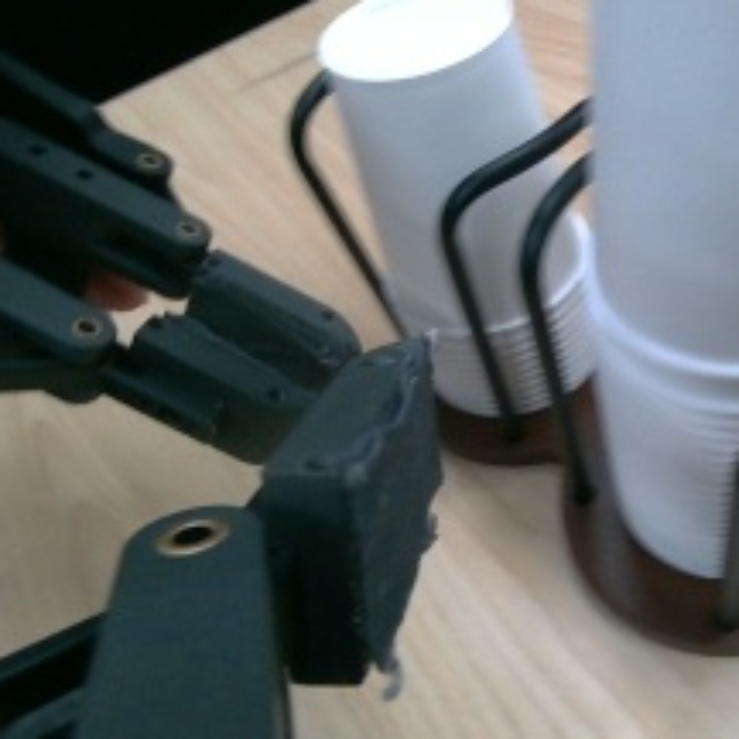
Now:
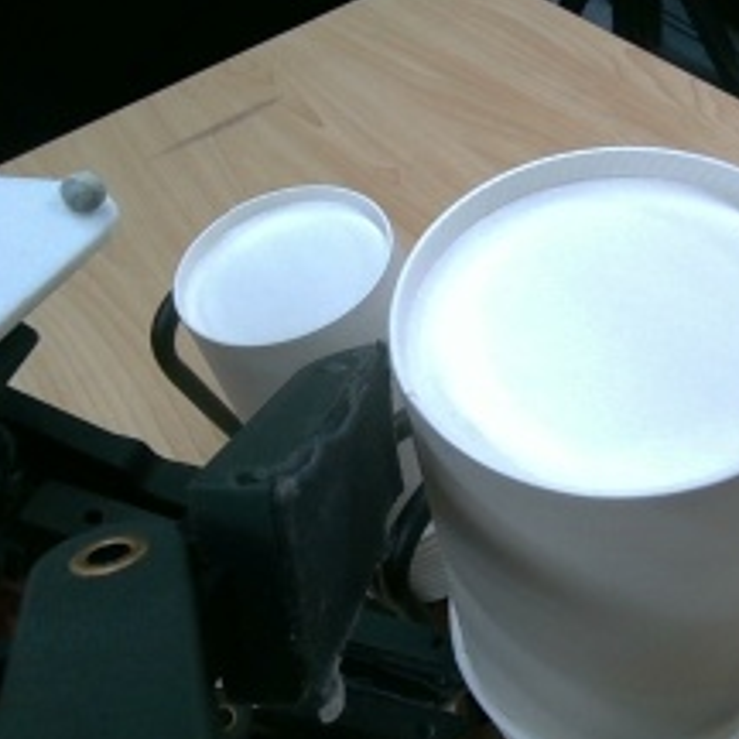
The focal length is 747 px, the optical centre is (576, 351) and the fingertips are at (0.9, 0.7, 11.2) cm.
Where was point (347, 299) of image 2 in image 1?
[480, 43]
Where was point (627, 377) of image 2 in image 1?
out of view
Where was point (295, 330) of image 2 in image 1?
[437, 65]
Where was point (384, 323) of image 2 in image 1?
[511, 69]
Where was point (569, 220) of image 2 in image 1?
out of view
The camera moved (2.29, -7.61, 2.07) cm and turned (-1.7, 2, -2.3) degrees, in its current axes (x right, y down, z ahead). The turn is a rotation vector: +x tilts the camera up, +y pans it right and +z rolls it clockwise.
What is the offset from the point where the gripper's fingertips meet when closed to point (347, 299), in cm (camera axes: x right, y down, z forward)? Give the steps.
Match in image 1: (480, 43)
Lens distortion: small
Without the rotation = (480, 43) rotated by (1.7, -2, 2.3) degrees = (465, 11)
Parallax in y = 11 - 299 = -288 px
Pixels from centre = 11 - 351 = -340 px
Depth = (focal length × move down - pixels from centre × move ahead) / parallax = (747 × (-7.61) - (-340) × 2.07) / (-288) = (-5684.67 - (-703.8)) / (-288) = -4980.87 / (-288) = 17.3 cm
Right of the camera = (x - centre x) × depth / focal length = (347 - 576) × 17.3 / 747 = -5.3 cm
Down from the camera = (y - centre y) × depth / focal length = (299 - 351) × 17.3 / 747 = -1.2 cm
From the fingertips = (right, down, depth) - fingertips = (-5.3, -1.2, 17.3) - (0.9, 0.7, 11.2) = (-6.2, -1.9, 6.1) cm
Would closing now pinch that exact spot? no
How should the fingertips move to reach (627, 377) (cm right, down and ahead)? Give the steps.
Match in image 1: out of view, so can't triangulate
Estimated depth ≈ 8.5 cm
Right of the camera = (x - centre x) × depth / focal length = (627 - 576) × 8.5 / 747 = 0.6 cm
Down from the camera = (y - centre y) × depth / focal length = (377 - 351) × 8.5 / 747 = 0.3 cm
From the fingertips = (right, down, depth) - fingertips = (0.6, 0.3, 8.5) - (0.9, 0.7, 11.2) = (-0.3, -0.4, -2.7) cm
Would closing now pinch that exact spot? maybe
